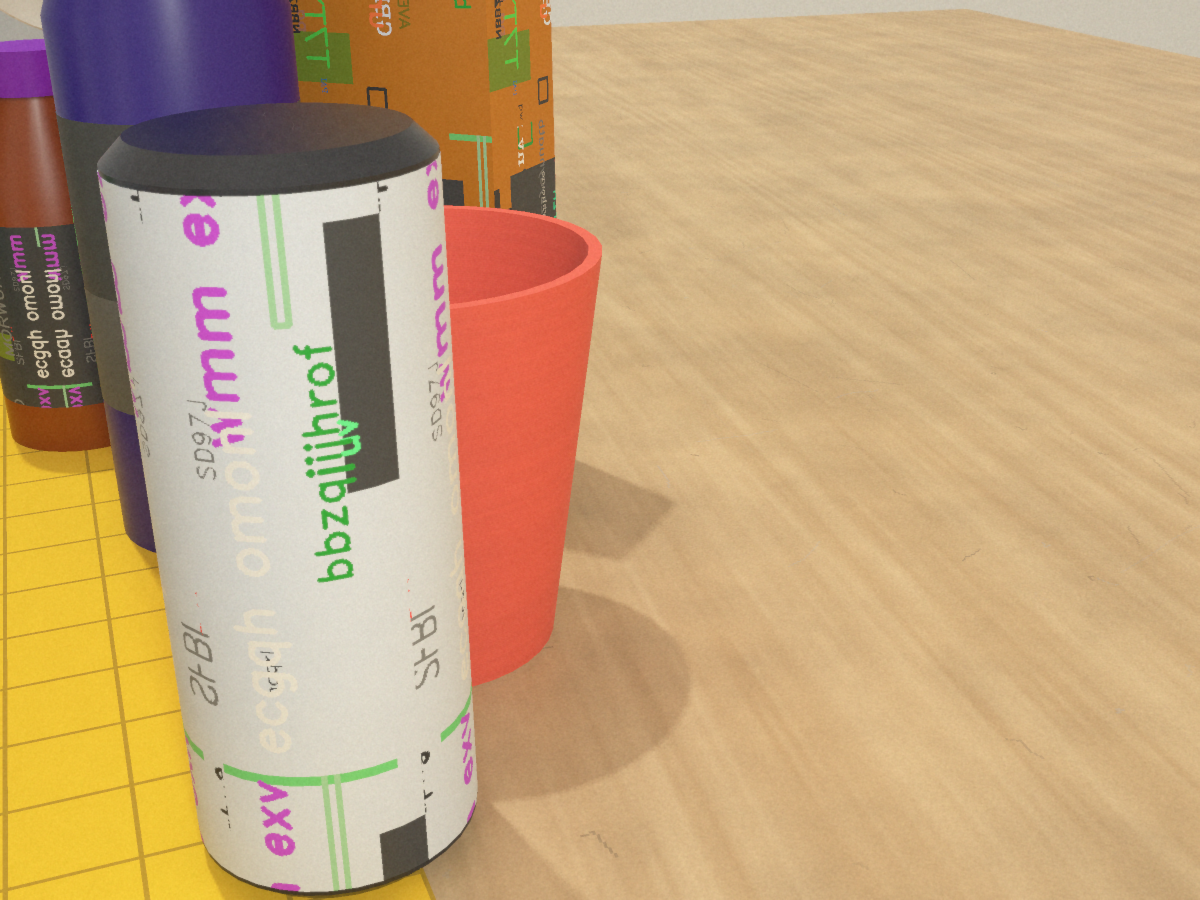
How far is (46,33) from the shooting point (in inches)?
13.24

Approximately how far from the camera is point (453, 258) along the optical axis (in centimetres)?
34.6

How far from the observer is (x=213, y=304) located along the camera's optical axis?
206 millimetres

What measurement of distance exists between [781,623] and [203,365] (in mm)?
176

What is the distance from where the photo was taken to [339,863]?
247 mm

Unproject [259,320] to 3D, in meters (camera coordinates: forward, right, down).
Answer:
(0.207, -0.050, -0.019)

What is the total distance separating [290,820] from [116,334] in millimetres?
163

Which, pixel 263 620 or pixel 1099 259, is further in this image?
pixel 1099 259

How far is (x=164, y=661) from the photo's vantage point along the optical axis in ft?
1.081

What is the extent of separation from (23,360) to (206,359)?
255 millimetres

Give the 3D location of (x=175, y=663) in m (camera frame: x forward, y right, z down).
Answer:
(0.246, -0.074, 0.037)

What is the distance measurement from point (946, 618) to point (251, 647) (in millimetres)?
182

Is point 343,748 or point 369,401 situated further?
point 343,748

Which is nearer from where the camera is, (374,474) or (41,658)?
(374,474)

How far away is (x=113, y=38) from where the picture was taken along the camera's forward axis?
1.063ft

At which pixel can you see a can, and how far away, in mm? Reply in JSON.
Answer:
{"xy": [302, 480], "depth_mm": 218}

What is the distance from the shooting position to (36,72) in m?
0.410

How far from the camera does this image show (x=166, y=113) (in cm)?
33.1
